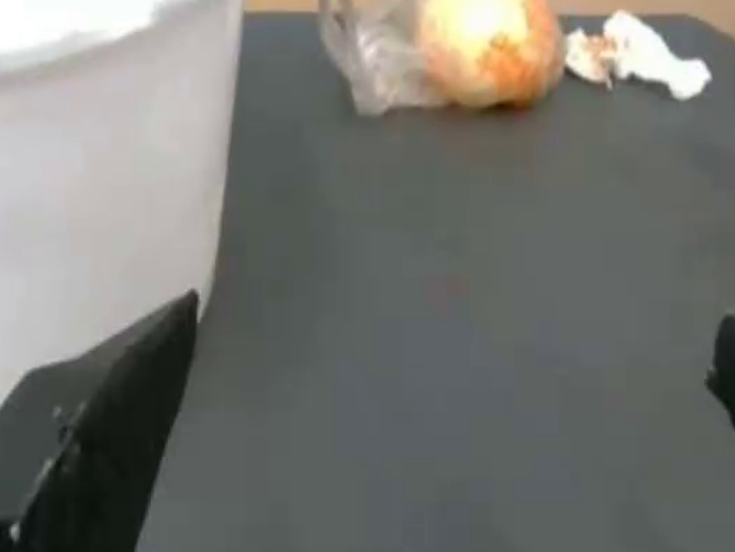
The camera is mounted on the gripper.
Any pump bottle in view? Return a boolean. False
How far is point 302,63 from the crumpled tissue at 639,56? 20.9 cm.
